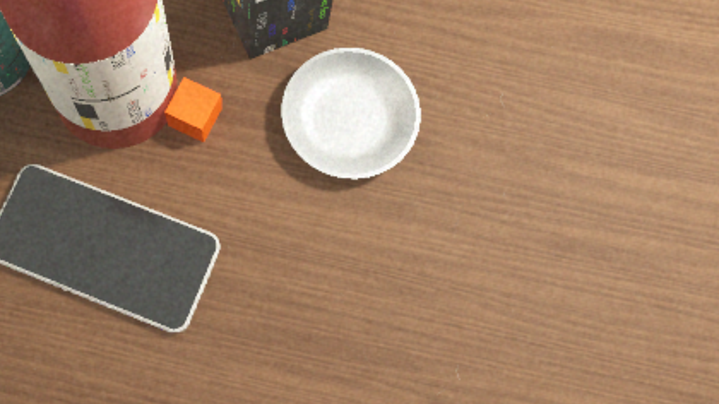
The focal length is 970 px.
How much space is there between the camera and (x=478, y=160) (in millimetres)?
693

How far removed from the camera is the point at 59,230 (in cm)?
63.9

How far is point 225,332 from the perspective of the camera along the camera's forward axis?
2.109 feet

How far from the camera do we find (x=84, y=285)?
63.2 centimetres
